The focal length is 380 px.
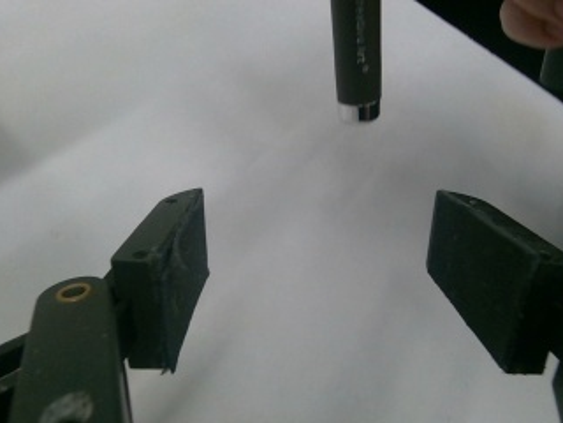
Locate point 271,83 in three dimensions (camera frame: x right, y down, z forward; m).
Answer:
(-0.006, -0.084, 0.251)

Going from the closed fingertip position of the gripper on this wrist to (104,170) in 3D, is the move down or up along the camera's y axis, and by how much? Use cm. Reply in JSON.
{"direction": "up", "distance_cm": 2.2}

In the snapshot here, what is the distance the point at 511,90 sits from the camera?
1.158 ft

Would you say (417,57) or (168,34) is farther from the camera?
(417,57)

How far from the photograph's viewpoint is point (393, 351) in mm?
182

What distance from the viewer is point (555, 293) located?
0.237 feet

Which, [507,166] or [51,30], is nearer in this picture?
[51,30]

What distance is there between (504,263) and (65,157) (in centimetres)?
18.0

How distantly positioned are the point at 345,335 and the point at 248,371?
0.162 feet

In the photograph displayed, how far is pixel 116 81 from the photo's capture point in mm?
210

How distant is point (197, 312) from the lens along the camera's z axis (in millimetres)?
161

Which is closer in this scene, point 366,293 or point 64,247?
point 64,247

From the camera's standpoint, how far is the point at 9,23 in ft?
0.676

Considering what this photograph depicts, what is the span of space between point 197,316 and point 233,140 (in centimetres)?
10.1

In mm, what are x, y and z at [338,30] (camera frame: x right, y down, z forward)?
(22, -70, 148)

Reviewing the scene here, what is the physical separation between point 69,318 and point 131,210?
11.9cm

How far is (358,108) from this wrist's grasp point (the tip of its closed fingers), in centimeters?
7.2

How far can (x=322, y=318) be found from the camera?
0.179 metres

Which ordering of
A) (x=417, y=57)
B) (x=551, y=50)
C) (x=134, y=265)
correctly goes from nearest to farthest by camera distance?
1. (x=134, y=265)
2. (x=551, y=50)
3. (x=417, y=57)

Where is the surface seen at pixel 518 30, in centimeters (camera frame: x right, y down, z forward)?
(10.5, -8.0, 16.8)

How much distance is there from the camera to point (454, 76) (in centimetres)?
33.2

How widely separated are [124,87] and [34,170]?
69mm

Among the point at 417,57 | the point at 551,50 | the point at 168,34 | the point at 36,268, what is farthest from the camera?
the point at 417,57

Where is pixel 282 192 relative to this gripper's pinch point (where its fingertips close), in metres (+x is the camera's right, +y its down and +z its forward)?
(-0.009, -0.012, 0.097)

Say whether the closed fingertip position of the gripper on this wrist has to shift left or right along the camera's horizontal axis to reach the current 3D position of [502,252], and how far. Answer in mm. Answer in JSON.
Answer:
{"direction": "right", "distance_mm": 37}

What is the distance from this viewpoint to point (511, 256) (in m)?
0.077

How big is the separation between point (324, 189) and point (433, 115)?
0.436ft
